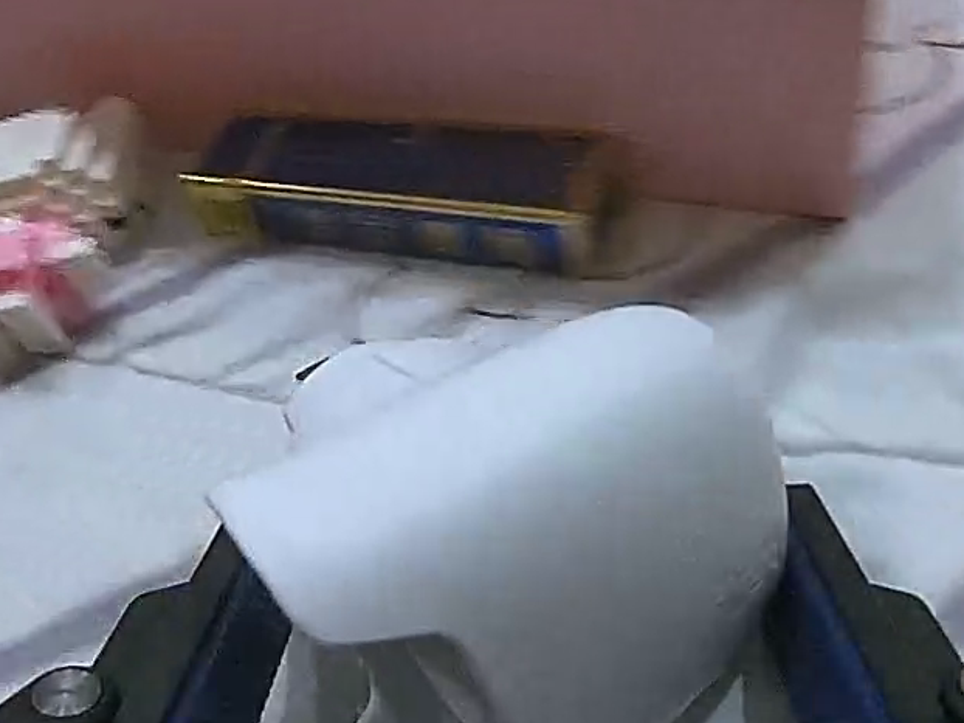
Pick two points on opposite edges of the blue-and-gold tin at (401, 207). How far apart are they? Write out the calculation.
Actual span ~ 2.3 cm
Opposite edges: (397, 256), (409, 126)
Span in pixels = sqrt((409 - 397)**2 + (256 - 126)**2) = 131 px
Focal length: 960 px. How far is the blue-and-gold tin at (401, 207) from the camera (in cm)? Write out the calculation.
Distance = focal length * actual span / span in pixels = 960 * 2.3 / 131 = 16.9 cm
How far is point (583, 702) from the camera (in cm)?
8.3
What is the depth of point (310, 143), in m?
0.169
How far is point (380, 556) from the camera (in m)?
0.074
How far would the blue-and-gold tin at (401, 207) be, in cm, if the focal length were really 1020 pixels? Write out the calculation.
Distance = focal length * actual span / span in pixels = 1020 * 2.3 / 131 = 17.9 cm
